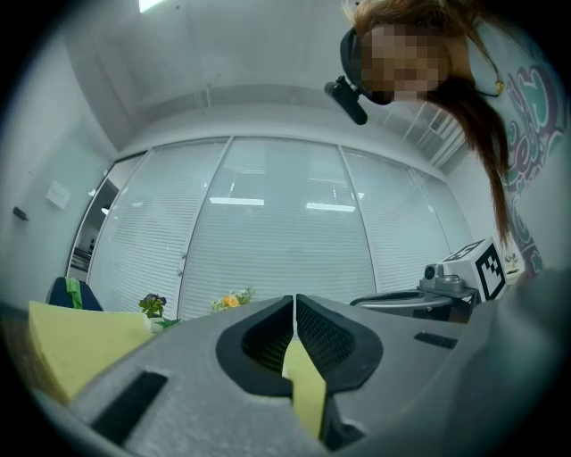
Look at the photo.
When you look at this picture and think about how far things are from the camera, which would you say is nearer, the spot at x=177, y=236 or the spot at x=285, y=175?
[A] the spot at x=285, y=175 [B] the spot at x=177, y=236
B
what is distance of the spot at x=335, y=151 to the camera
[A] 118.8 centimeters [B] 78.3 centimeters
A
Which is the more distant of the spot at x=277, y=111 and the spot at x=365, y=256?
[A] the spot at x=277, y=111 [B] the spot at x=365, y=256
A
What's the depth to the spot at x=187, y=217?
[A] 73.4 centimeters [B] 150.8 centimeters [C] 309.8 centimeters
A
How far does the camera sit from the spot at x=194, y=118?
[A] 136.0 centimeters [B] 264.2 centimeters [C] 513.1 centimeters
A
